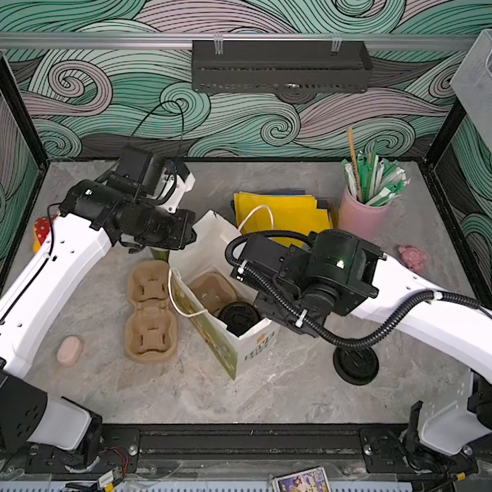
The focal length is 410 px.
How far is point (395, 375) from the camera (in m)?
0.836
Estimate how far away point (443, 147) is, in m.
1.206
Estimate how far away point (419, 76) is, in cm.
106.7
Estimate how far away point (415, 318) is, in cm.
41.4
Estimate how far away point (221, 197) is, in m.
1.152
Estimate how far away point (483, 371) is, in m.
0.422
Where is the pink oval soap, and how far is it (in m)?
(69, 349), 0.848 m
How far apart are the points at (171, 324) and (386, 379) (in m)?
0.452
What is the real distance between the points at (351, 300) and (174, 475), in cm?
53.9
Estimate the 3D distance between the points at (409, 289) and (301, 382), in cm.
50.5
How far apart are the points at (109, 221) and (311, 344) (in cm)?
58.4
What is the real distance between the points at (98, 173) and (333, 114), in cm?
69.8
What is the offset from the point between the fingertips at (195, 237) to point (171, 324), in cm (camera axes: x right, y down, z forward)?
-5.5, 19.0, 9.5
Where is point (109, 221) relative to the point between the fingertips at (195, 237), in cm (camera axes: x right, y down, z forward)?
-9.1, -4.8, -25.1
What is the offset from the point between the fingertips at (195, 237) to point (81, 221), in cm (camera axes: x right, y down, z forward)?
-12.3, -4.8, -25.8
